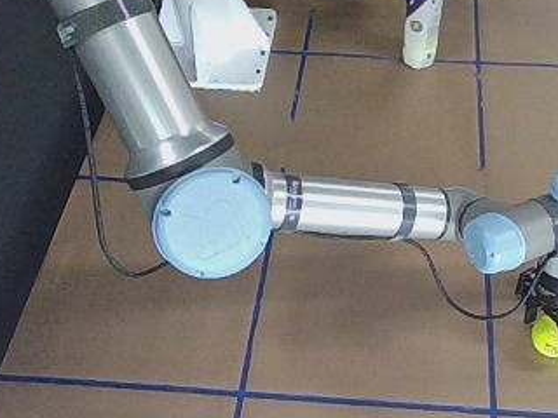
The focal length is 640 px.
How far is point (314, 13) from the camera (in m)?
1.567
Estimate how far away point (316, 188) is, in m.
0.839
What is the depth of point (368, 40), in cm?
150.7
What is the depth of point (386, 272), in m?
1.148
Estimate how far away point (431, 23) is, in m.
1.354
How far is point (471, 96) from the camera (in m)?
1.400
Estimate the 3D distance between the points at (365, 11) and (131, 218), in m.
0.759
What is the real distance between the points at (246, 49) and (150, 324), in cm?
66.0
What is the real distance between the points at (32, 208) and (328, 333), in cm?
67.4
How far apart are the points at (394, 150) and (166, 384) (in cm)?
62.1
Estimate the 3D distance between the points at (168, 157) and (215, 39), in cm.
82.6
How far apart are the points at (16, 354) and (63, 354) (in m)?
0.077
